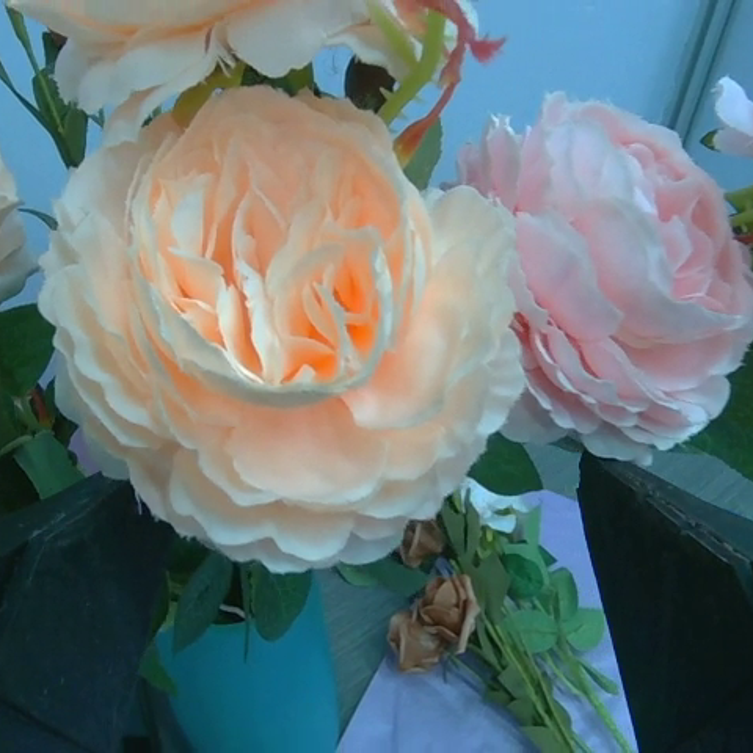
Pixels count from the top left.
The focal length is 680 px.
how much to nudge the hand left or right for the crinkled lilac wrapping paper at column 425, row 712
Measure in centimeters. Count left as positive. -2.7
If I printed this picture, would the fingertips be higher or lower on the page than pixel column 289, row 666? Higher.
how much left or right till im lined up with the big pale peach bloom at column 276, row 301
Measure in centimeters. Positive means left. +1.1
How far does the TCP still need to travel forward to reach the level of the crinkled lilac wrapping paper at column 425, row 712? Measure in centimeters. 4.0
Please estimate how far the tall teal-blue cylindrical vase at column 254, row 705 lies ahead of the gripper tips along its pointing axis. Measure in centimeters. 1.0
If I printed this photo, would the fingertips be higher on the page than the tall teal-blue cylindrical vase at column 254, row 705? Yes.
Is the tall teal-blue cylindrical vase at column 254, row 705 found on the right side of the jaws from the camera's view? No.
